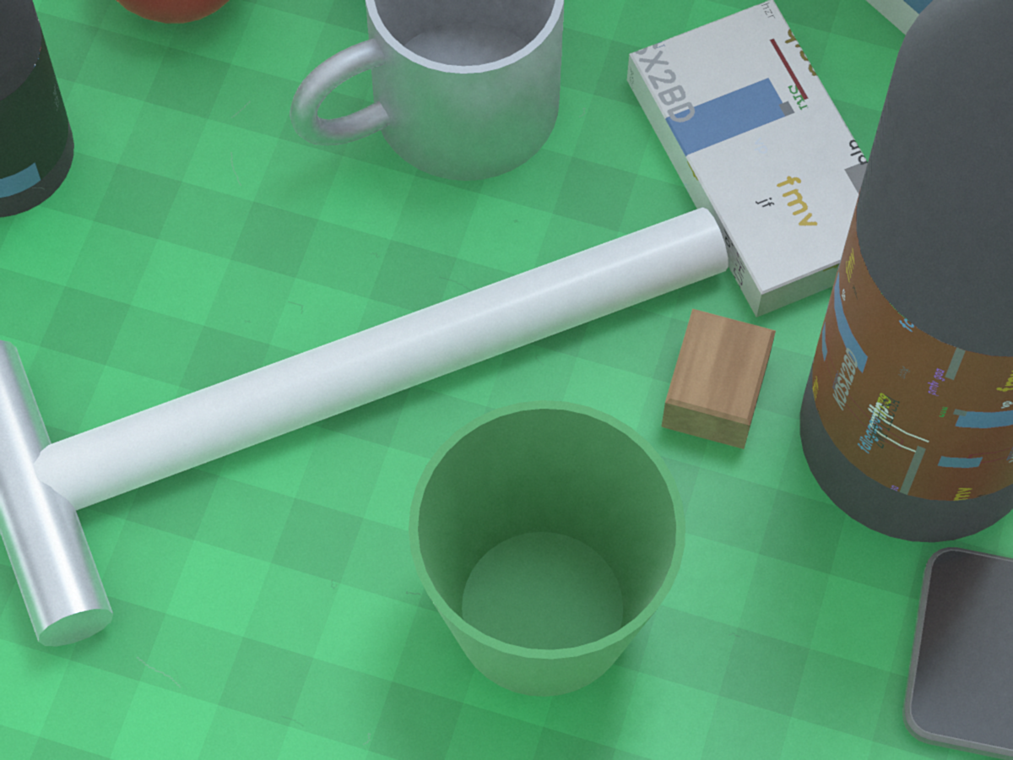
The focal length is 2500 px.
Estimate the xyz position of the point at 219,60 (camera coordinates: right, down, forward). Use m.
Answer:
(-0.112, -0.124, 0.972)

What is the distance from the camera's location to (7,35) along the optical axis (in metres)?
0.861

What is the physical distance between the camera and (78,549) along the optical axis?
0.863 meters

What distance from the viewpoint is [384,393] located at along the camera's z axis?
0.898 m

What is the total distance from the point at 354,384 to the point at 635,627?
6.22 inches

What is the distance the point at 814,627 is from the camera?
0.876 meters

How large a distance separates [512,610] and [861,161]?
21.6 cm

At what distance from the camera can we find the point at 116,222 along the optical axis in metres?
0.942

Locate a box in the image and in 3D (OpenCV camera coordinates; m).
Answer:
(755,149), at (0.093, -0.086, 0.933)

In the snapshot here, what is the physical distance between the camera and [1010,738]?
0.851 meters

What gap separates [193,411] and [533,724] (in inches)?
6.40

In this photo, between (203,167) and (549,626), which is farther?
(203,167)

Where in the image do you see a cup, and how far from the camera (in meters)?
(546, 541), 0.885 meters

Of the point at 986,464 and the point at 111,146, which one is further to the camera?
the point at 111,146

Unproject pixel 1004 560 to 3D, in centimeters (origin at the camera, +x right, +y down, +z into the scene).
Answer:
(17.5, 6.3, 87.8)

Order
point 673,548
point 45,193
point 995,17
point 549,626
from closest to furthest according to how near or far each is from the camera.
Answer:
point 995,17 < point 673,548 < point 549,626 < point 45,193

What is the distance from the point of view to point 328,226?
94.2cm

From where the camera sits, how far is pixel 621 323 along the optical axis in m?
0.926

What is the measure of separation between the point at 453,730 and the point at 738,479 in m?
0.138
